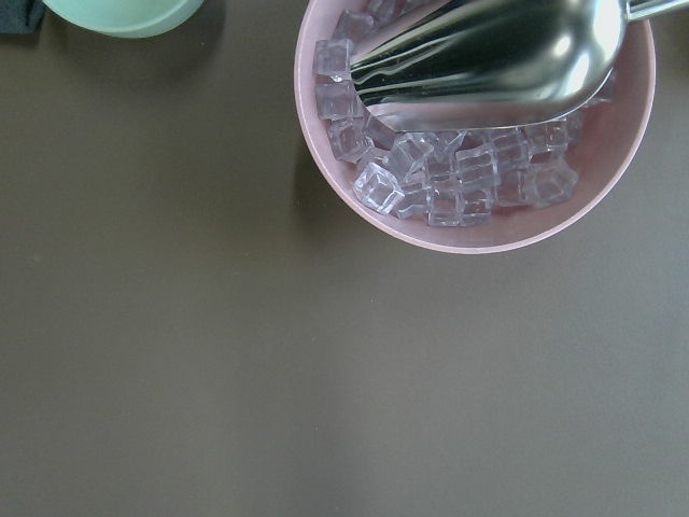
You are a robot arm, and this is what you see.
farther item, point x=404, y=167 vs point x=132, y=415:
point x=132, y=415
point x=426, y=313 camera range:
37.6 cm
closer one (point x=563, y=464, point x=490, y=113):
point x=490, y=113
